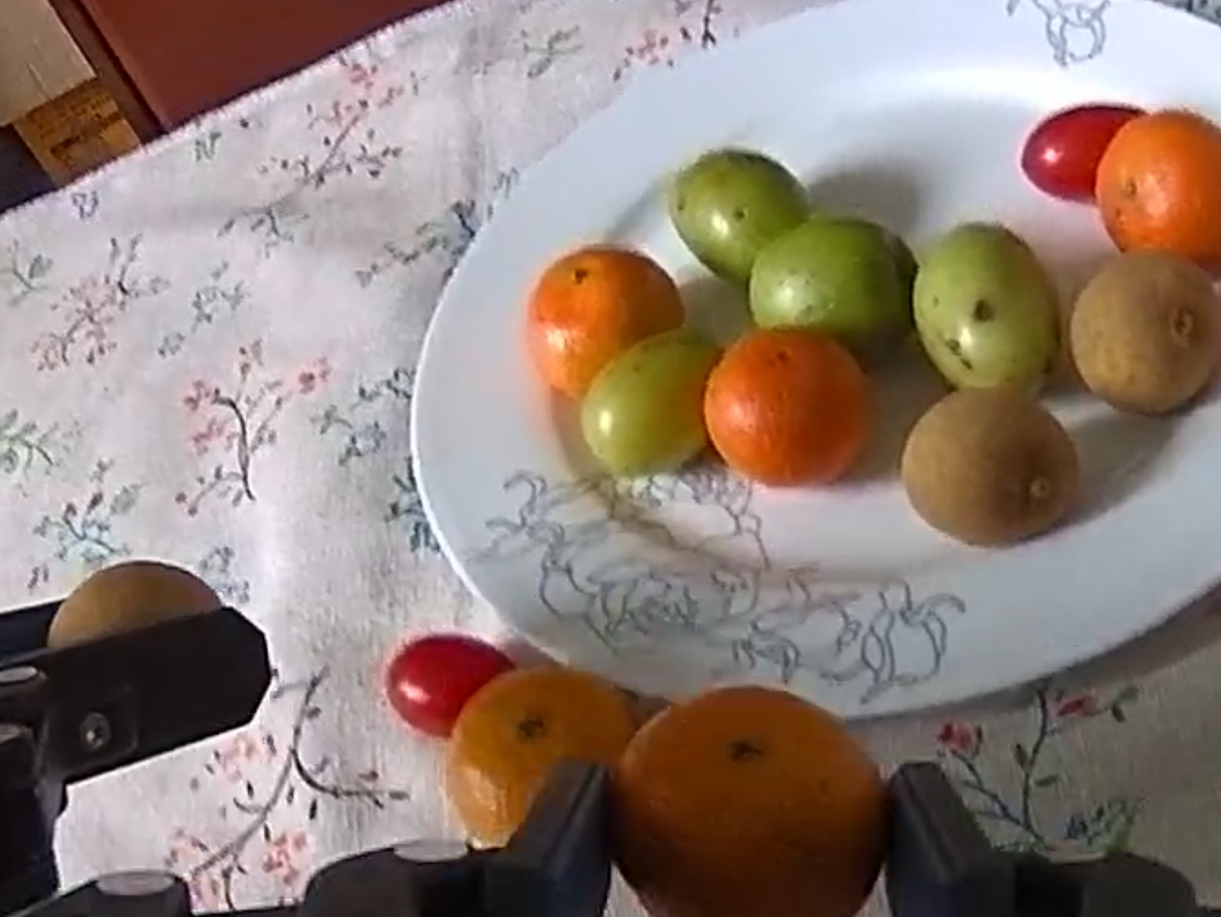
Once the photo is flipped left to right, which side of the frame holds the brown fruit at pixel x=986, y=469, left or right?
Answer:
Left
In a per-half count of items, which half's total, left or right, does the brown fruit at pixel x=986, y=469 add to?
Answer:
Right
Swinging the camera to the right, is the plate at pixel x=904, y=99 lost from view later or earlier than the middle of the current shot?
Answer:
Later
